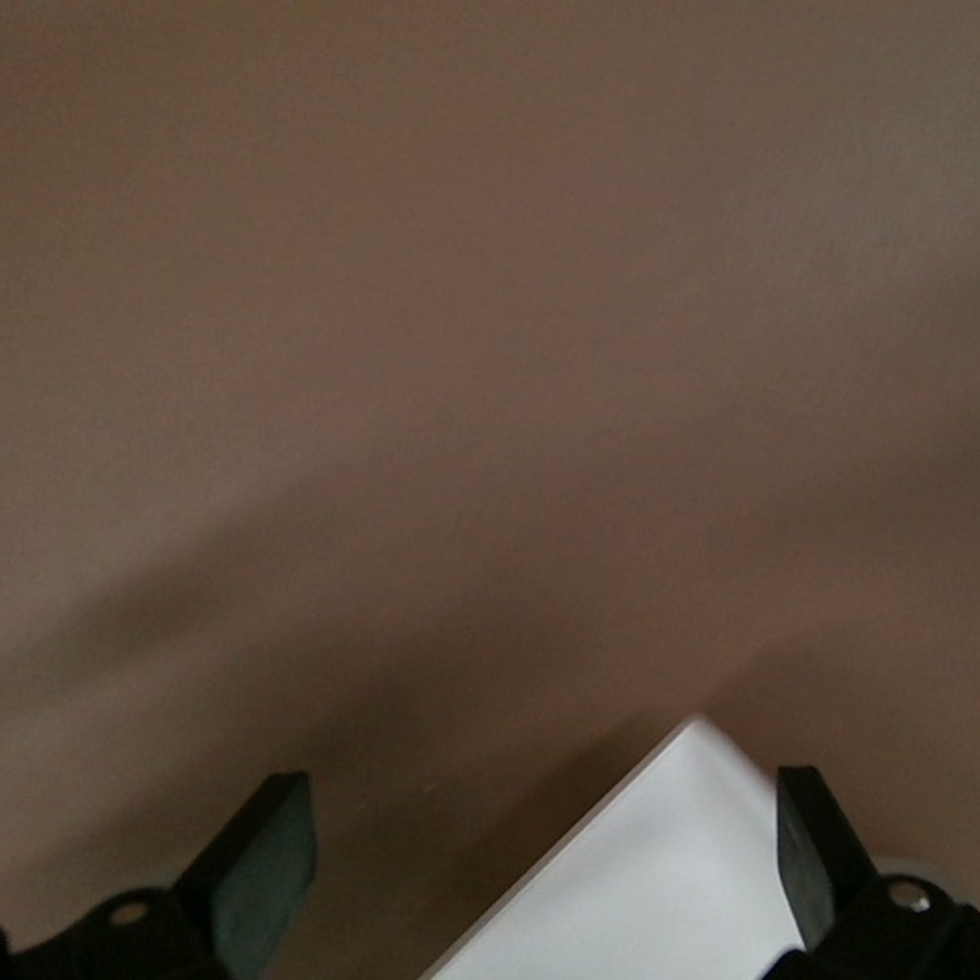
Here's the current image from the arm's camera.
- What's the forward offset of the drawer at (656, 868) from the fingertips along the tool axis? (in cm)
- Close to 13 cm.
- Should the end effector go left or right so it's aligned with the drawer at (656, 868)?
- That's right.
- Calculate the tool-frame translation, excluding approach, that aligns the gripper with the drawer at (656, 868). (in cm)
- Move 4 cm right and 10 cm down.
